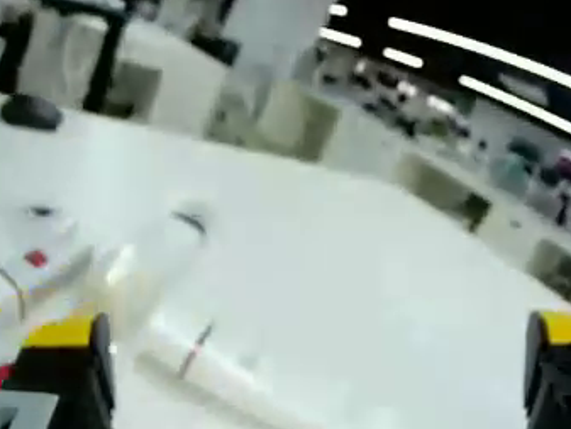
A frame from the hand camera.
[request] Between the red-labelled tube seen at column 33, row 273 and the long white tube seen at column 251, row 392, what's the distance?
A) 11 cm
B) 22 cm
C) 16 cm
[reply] C) 16 cm
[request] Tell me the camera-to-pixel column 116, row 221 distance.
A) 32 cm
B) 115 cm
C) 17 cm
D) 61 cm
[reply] A) 32 cm
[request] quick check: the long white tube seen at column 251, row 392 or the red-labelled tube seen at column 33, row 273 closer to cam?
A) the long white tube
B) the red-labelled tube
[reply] B) the red-labelled tube
